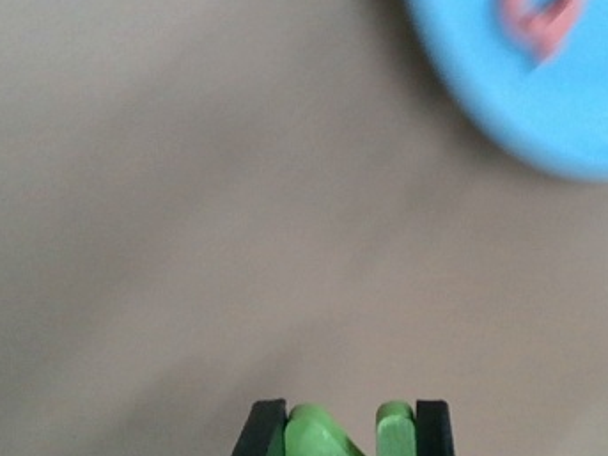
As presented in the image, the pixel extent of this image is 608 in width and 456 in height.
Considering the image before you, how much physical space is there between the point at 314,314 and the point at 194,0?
11.1 centimetres

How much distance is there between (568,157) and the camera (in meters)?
0.232

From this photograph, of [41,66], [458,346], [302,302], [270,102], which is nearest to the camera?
[41,66]

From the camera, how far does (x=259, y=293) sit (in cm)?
23.4

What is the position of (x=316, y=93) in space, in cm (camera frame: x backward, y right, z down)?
(-22.1, 0.4, -4.4)

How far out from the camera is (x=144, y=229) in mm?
215

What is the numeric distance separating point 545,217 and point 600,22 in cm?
7.9

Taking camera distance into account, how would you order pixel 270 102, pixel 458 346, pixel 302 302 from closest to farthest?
pixel 270 102 → pixel 302 302 → pixel 458 346

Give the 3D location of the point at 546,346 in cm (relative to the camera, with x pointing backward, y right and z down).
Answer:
(-28.6, 10.4, 5.1)

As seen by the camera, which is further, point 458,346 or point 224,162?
point 458,346

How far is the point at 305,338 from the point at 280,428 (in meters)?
0.090

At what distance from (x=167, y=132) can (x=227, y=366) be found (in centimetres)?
8.1

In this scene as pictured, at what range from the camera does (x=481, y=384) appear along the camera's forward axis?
279 mm

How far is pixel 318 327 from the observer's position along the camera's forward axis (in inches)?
9.66

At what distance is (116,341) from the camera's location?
8.76 inches

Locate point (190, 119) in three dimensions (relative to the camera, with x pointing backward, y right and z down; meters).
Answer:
(-0.211, -0.034, -0.033)

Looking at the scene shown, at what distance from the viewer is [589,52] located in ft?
0.812

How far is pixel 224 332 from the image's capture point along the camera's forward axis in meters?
0.234

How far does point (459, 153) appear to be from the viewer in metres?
0.245

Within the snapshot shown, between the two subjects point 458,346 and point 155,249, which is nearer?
point 155,249

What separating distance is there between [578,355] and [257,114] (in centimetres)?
18.1

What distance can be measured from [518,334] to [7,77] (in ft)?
0.678

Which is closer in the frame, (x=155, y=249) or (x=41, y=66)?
(x=41, y=66)
